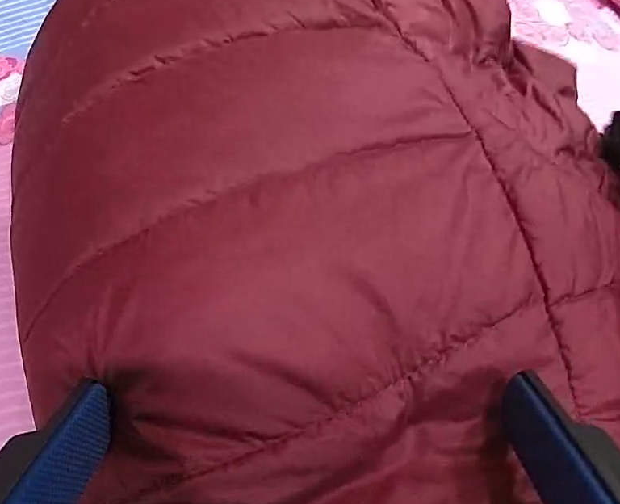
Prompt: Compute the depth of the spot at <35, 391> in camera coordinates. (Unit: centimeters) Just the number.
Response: 11.6

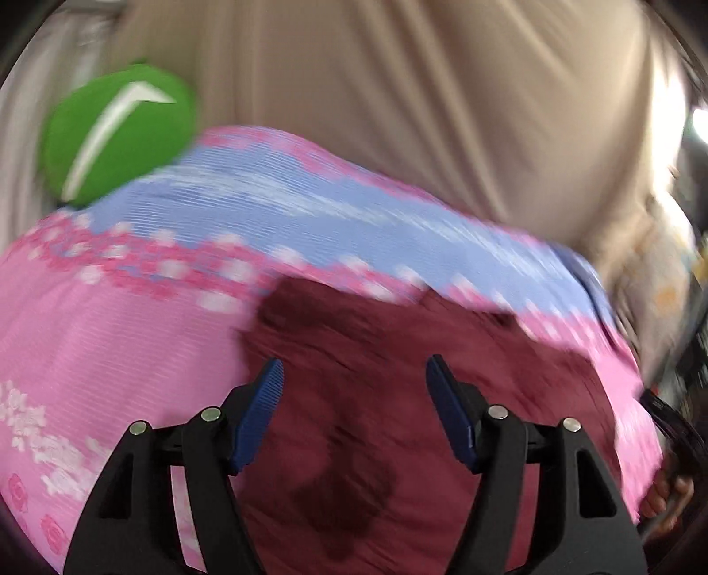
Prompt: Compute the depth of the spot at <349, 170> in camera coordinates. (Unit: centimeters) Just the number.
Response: 55.8

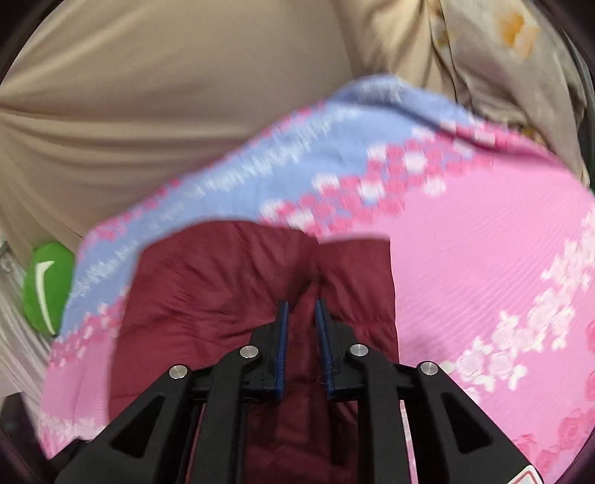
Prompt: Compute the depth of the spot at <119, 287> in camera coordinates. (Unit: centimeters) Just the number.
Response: 42.1

